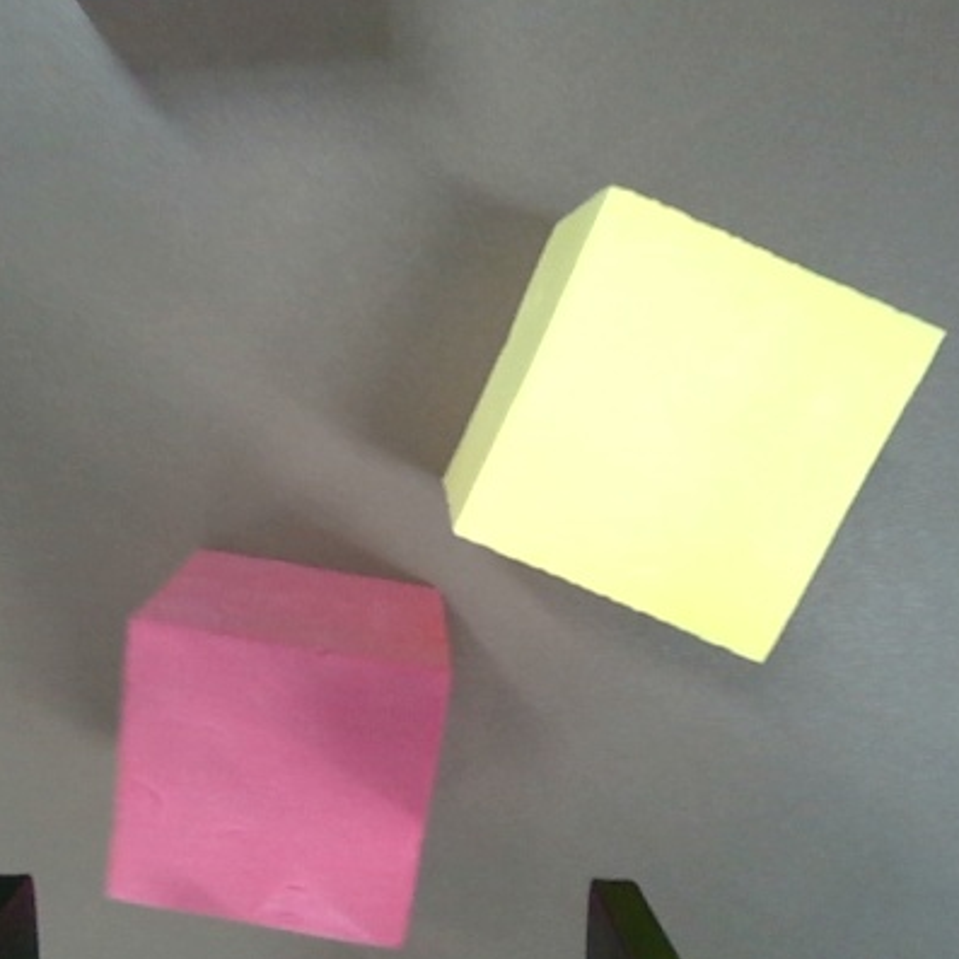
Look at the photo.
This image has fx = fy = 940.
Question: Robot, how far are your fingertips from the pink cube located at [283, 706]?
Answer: ~4.0 centimetres.

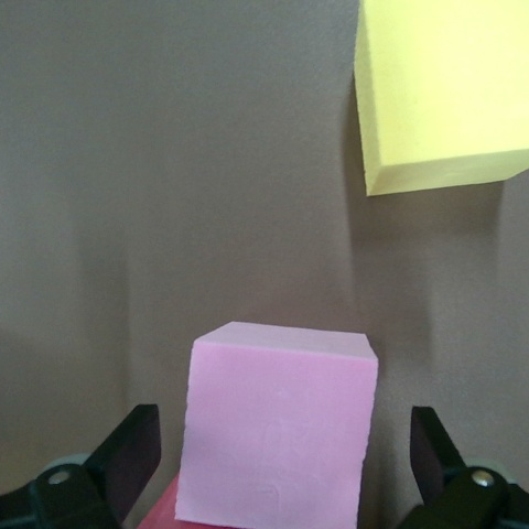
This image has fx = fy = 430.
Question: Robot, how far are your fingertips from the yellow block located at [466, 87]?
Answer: ~13.6 centimetres.

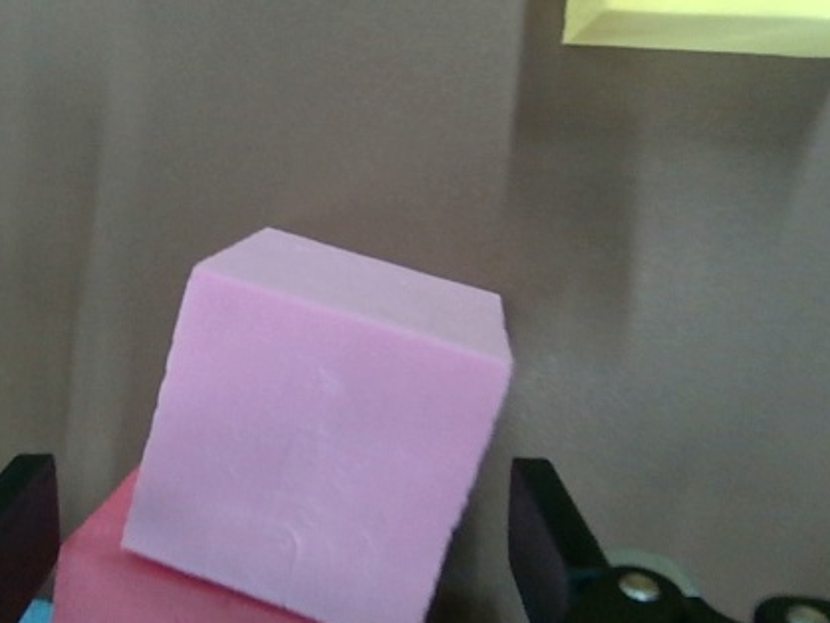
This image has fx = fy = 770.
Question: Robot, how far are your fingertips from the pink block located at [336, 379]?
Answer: ~4.4 centimetres.

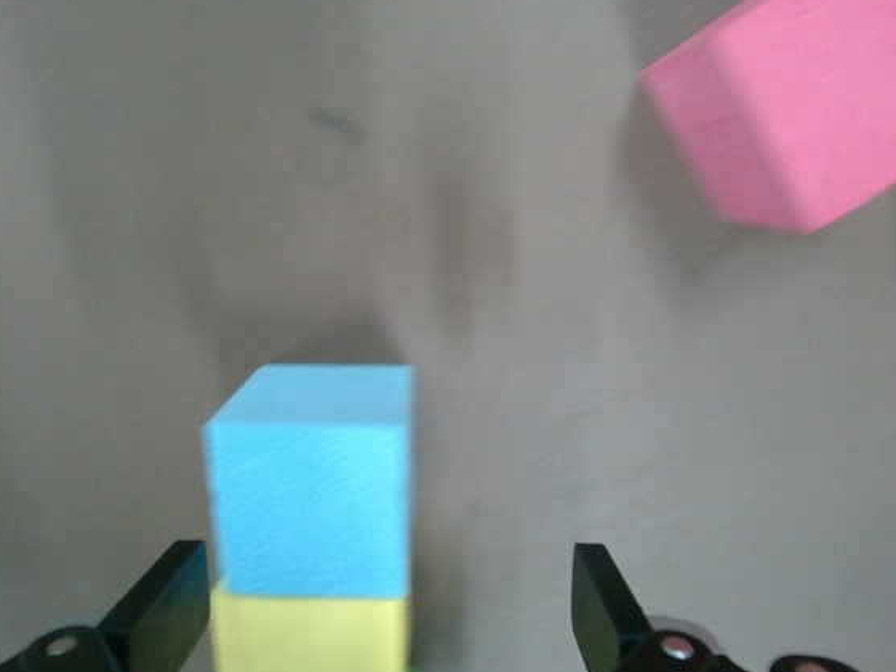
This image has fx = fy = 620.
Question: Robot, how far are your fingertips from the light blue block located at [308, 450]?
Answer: ~4.2 centimetres.

